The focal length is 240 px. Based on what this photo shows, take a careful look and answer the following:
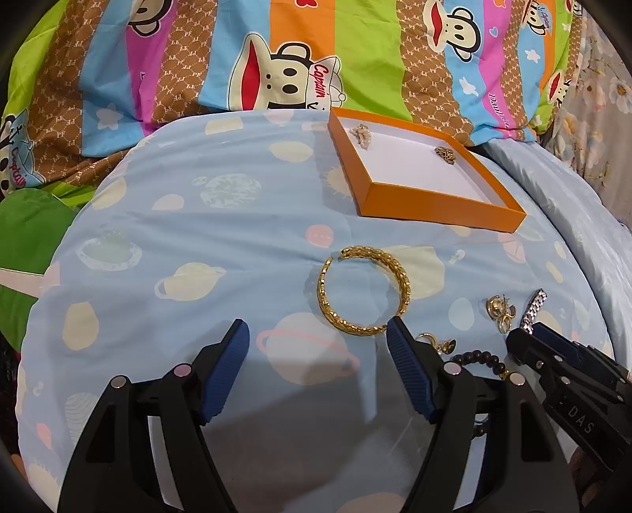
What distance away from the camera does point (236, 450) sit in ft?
0.266

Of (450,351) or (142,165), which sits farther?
(142,165)

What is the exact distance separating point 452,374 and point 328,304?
0.080 metres

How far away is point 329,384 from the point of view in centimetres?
11.0

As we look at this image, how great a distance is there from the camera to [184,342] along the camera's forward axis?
0.110 m

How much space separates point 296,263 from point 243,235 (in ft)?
0.142

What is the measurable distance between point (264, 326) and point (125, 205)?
0.561 ft

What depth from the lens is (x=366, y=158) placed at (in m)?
0.261

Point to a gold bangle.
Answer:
[327,308]

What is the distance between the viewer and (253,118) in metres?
0.297

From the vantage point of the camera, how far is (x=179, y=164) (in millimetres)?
209

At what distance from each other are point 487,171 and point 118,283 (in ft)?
1.354

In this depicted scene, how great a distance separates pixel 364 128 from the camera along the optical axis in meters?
0.303

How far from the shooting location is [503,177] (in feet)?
1.127

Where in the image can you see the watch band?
[533, 308]

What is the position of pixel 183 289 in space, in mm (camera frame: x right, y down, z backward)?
(-80, 20, -129)

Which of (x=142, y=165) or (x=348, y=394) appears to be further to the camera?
(x=142, y=165)

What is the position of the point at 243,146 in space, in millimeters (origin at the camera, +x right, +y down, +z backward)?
(-80, -120, -240)

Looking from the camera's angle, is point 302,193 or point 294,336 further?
point 302,193
